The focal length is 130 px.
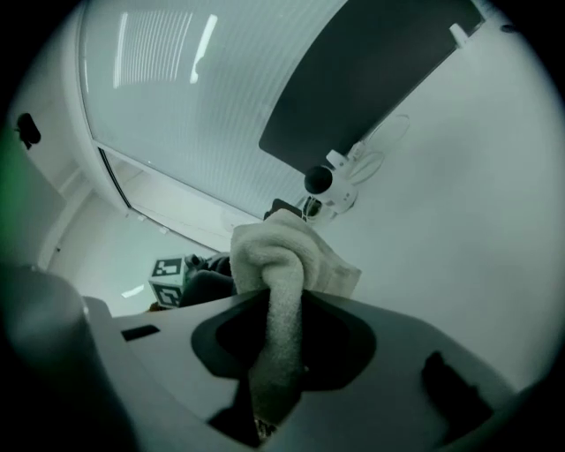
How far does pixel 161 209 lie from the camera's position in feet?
4.952

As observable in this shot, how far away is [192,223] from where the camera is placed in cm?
168.6

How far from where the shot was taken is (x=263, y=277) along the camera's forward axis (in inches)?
4.00

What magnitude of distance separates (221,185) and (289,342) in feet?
2.219

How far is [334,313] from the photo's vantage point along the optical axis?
0.061 metres

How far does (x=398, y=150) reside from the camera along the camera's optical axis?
193 mm

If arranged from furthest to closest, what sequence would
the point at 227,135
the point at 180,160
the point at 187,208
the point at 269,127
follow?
the point at 187,208, the point at 180,160, the point at 227,135, the point at 269,127

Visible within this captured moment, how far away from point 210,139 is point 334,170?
477mm

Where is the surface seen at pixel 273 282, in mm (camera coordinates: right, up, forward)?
(-9, -42, 96)

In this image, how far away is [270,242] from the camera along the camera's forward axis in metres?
0.102

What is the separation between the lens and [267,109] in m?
0.326

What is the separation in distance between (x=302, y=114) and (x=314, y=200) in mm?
256

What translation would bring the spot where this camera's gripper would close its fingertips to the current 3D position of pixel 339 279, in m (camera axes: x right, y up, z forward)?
(0.059, 0.003, 0.010)

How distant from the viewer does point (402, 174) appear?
177 mm

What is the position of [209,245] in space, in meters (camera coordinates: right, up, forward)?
(-0.915, -0.236, 1.487)

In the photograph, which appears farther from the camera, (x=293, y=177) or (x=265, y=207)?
(x=265, y=207)

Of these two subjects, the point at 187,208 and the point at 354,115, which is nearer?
the point at 354,115

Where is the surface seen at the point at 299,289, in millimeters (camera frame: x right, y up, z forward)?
(11, -47, 93)

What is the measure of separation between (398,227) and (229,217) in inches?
76.46

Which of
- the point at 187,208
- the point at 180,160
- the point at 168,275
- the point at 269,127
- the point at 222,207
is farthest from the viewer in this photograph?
the point at 187,208

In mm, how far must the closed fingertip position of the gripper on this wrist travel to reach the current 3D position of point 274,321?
27

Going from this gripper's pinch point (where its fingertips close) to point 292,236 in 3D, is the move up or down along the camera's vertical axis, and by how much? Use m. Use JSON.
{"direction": "up", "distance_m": 0.046}

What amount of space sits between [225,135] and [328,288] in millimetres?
555

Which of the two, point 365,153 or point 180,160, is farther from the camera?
point 180,160

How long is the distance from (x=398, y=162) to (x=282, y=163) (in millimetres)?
381

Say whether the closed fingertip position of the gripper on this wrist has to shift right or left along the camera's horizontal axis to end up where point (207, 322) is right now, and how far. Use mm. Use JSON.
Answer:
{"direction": "left", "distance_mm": 28}

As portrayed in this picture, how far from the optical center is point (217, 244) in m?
1.695
